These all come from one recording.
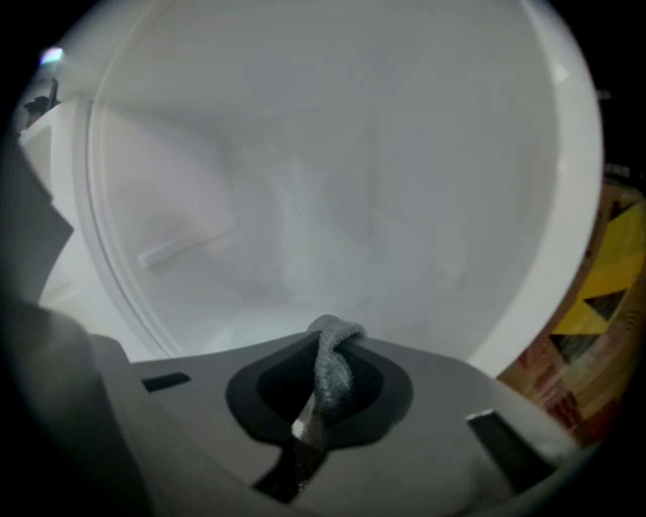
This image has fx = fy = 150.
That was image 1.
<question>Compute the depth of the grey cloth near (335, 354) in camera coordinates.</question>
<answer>roughly 83 mm</answer>
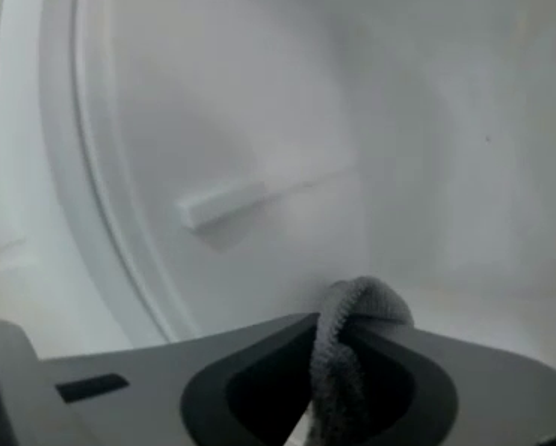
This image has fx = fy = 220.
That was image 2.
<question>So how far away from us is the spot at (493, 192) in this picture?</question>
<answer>roughly 98 mm</answer>
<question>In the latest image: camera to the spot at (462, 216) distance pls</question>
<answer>roughly 116 mm</answer>
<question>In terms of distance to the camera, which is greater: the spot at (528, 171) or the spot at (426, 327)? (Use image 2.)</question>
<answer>the spot at (426, 327)</answer>
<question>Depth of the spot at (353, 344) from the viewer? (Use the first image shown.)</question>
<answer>roughly 80 mm</answer>
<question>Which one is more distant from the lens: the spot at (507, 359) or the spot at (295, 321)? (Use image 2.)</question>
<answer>the spot at (295, 321)</answer>
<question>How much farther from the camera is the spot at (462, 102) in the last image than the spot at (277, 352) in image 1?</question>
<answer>26 mm</answer>
